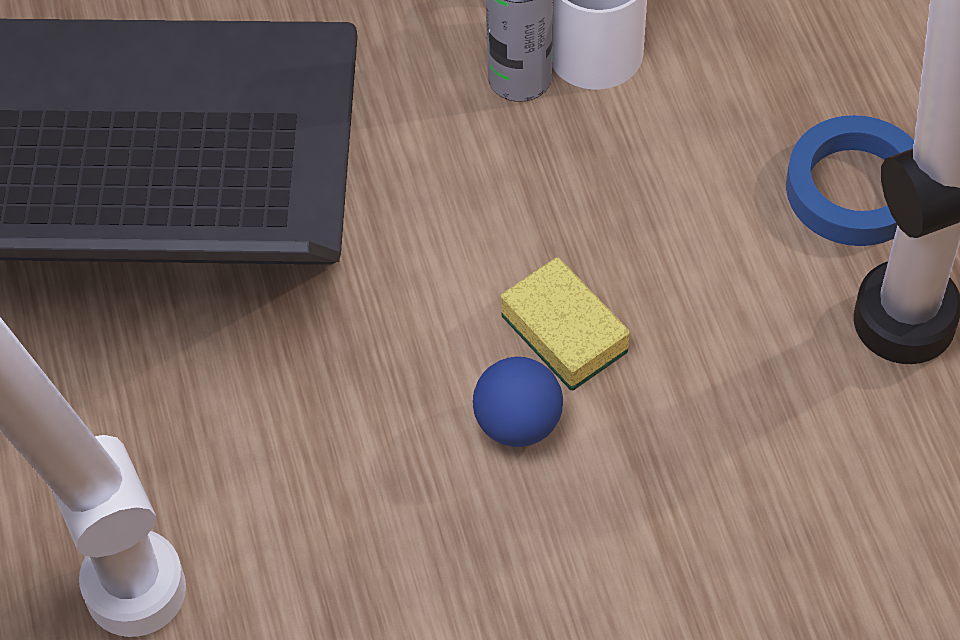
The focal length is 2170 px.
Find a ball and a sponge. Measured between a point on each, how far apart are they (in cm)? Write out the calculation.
Ball: at (517, 401), depth ~ 156.4 cm
Sponge: at (564, 323), depth ~ 163.4 cm
Offset across the image ~ 6.7 cm
Depth offset = 163.4 - 156.4 = 7.0 cm
Distance = sqrt(offset across the image**2 + depth offset**2) = sqrt(6.7**2 + 7.0**2) = 9.7 cm
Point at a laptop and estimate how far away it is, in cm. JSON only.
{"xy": [174, 140], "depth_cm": 175.5}
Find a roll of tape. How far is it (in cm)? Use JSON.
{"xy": [819, 206], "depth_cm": 169.4}
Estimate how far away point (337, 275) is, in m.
1.70
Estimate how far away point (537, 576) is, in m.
1.56
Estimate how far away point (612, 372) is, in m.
1.65
